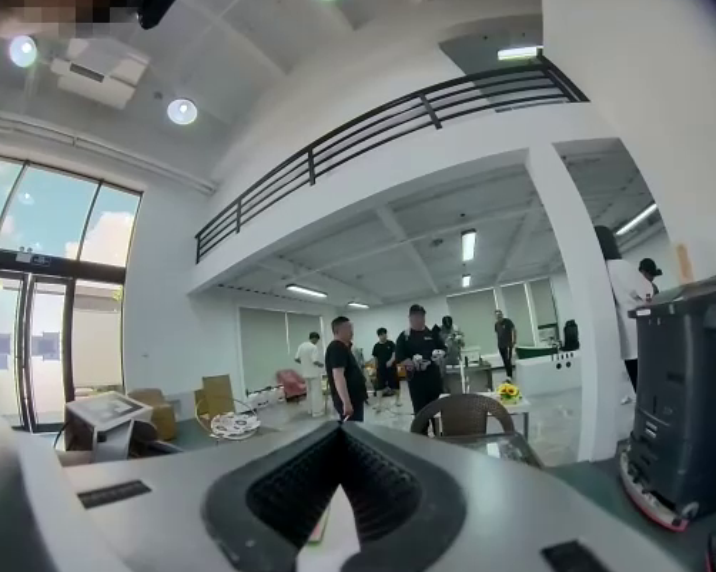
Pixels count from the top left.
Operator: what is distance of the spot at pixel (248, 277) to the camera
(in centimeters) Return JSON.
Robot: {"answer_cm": 379.3}
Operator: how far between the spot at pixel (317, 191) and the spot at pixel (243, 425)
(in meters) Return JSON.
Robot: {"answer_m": 2.287}
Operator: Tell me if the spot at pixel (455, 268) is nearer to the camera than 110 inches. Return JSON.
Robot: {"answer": false}
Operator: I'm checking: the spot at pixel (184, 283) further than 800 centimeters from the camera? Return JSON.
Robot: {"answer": false}
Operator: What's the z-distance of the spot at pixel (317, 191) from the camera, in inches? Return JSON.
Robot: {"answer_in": 85.4}
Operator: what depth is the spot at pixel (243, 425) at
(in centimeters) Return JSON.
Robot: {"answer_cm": 133.9}
